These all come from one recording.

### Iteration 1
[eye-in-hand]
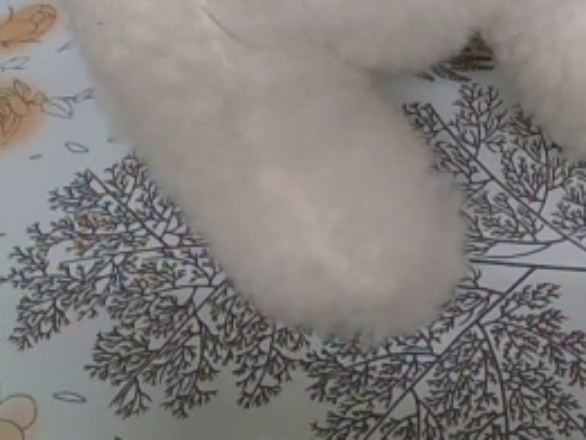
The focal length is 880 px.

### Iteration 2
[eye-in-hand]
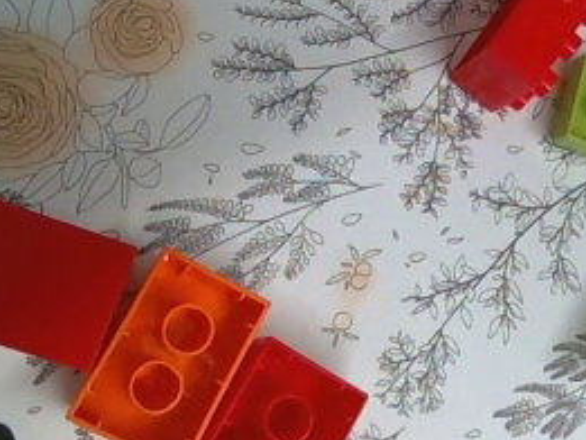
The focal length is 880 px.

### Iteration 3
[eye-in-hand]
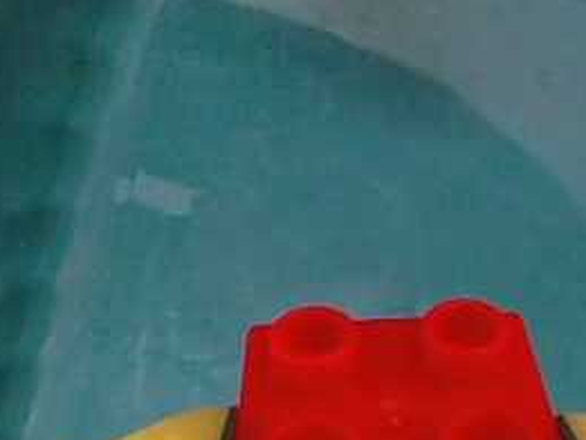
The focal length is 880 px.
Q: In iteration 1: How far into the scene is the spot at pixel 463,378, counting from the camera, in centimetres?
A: 17.5 cm
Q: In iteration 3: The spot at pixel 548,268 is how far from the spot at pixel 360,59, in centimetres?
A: 5.9 cm
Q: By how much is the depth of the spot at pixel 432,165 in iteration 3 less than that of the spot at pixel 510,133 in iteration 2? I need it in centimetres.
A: 10.5 cm
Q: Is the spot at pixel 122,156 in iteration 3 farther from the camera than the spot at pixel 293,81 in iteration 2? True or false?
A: false
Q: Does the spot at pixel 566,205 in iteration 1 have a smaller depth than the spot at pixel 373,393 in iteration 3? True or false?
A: false
